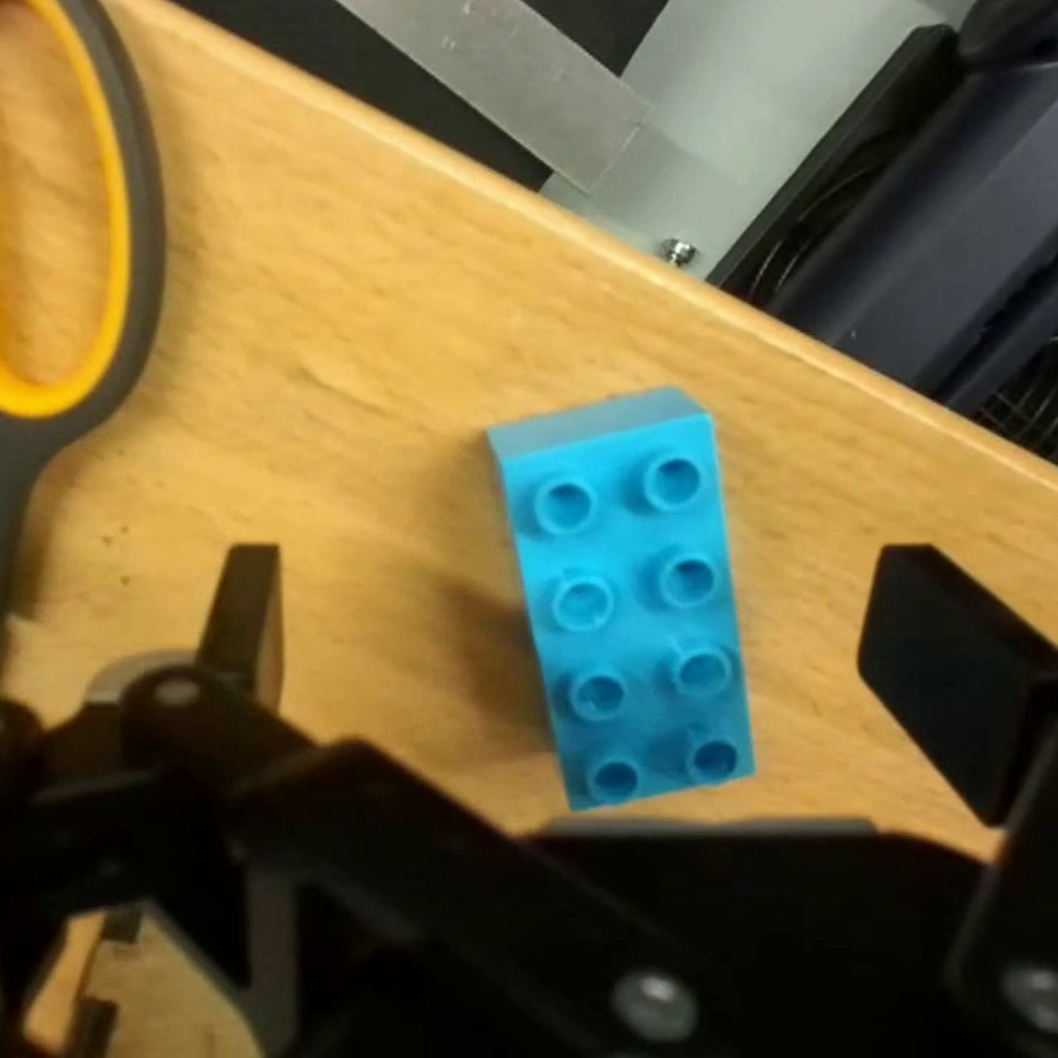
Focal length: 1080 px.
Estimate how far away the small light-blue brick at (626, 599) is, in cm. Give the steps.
Real size ≈ 3.4 cm
Edges: (528, 620), (731, 577)
Apparent size = √((731 − 528)² + (620 − 577)²) = 208 px
Depth = focal length × real size / apparent size = 1080 × 3.4 / 208 = 17.7 cm
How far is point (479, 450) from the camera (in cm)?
19.5
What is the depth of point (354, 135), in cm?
17.3
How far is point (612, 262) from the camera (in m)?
0.182
